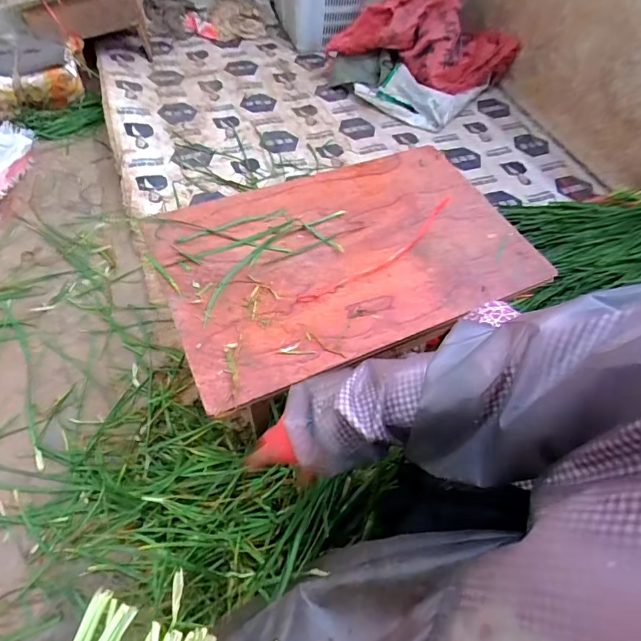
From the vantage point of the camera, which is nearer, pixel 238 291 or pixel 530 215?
pixel 238 291

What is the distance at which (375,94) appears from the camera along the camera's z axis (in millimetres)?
1809

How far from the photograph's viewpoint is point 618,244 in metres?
1.136

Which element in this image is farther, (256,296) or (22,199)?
(22,199)

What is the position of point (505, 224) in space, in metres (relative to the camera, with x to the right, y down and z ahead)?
(0.335, -0.173, 0.797)

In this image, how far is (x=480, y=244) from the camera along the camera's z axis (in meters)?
0.765

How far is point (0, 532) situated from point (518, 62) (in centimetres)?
208.0

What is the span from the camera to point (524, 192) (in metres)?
1.459

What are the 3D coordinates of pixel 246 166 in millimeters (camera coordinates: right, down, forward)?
(-253, -522, 1498)

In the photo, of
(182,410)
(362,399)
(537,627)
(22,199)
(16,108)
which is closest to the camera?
(537,627)

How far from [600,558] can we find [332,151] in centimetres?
153.7

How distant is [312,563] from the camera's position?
561 mm

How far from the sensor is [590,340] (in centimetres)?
34.2

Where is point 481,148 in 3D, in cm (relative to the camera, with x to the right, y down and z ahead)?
(59.7, -63.9, 163.3)

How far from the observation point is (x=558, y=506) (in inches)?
10.49

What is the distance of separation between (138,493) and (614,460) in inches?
31.47

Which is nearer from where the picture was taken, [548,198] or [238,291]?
[238,291]

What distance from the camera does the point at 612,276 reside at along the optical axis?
42.79 inches

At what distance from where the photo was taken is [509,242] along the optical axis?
2.519ft

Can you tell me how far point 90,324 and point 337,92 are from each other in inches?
53.01

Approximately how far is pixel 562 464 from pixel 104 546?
821mm

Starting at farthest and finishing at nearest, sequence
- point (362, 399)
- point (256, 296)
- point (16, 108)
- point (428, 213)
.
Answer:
1. point (16, 108)
2. point (428, 213)
3. point (256, 296)
4. point (362, 399)

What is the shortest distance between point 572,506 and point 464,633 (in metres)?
0.109
